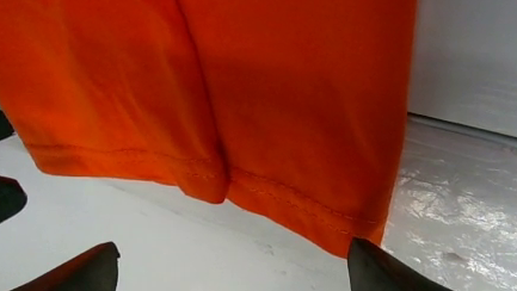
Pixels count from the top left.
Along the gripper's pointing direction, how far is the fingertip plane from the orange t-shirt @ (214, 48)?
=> That'd be 44 mm.
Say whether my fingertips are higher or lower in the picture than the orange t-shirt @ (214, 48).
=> The fingertips are lower in the picture.
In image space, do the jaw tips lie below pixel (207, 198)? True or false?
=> True.
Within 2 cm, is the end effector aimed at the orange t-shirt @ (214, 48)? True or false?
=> False
